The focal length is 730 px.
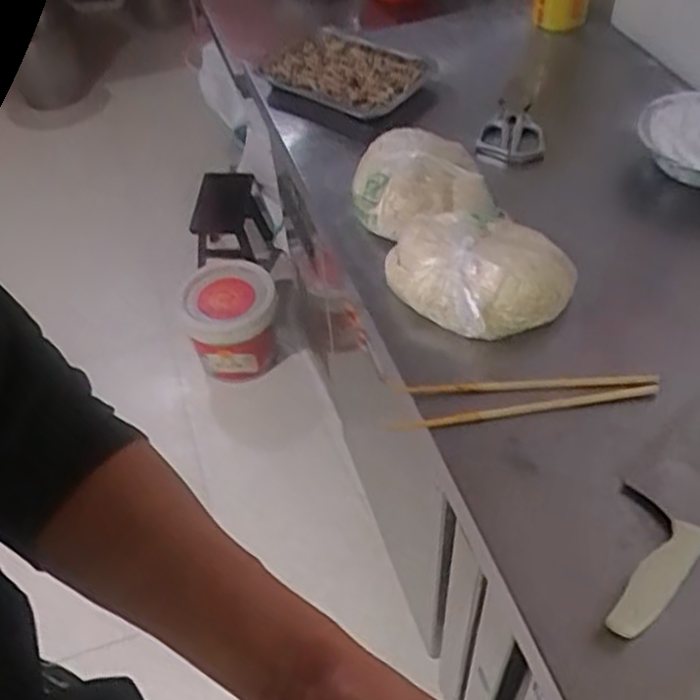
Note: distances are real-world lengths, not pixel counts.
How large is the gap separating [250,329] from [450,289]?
0.933 m

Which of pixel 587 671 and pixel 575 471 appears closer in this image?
pixel 587 671

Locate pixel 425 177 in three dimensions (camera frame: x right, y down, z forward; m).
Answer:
(0.083, -0.188, 0.797)

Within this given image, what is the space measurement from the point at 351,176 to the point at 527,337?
295mm

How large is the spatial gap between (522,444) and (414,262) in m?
0.223

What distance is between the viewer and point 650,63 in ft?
3.183

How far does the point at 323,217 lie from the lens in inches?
36.41

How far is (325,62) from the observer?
105.0cm

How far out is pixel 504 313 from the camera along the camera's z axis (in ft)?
2.363

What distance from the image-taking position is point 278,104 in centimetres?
103.5

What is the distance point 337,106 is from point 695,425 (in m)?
0.608

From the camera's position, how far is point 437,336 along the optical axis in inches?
30.45

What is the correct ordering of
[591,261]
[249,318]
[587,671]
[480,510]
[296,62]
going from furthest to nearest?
[249,318] → [296,62] → [591,261] → [480,510] → [587,671]

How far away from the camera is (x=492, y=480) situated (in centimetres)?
66.1

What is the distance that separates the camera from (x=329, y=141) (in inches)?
37.76

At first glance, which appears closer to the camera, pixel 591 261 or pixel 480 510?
pixel 480 510

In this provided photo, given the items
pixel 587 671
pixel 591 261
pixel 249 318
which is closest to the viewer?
pixel 587 671

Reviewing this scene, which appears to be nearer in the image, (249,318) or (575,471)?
(575,471)

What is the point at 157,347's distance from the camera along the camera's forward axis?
1.947 m

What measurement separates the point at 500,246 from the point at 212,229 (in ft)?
4.049

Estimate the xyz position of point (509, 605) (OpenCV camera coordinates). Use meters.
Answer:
(0.133, 0.213, 0.610)

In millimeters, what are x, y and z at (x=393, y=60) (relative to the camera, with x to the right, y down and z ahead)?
(61, -403, 1016)

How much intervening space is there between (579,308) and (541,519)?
0.276 m
